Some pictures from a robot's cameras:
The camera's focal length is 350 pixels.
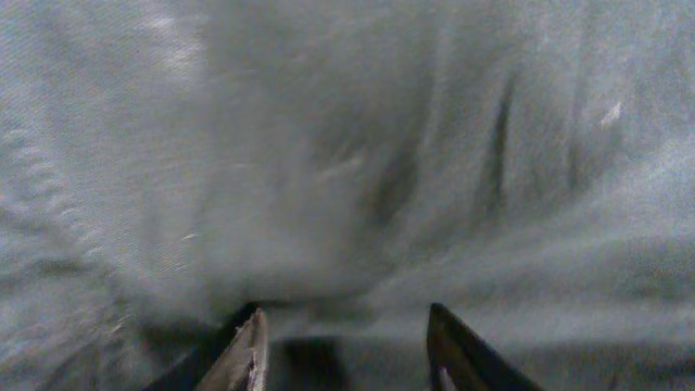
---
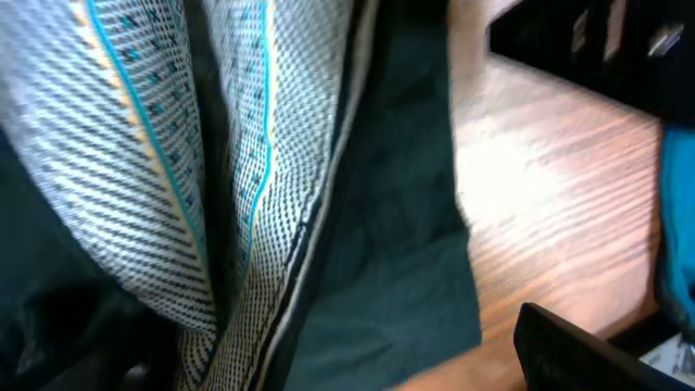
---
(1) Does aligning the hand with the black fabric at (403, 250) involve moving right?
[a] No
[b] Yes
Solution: [b]
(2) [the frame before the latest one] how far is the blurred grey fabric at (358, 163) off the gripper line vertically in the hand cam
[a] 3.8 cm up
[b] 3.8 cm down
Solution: [a]
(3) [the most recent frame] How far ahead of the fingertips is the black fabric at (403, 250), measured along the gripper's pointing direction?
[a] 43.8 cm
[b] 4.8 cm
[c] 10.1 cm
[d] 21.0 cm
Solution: [c]
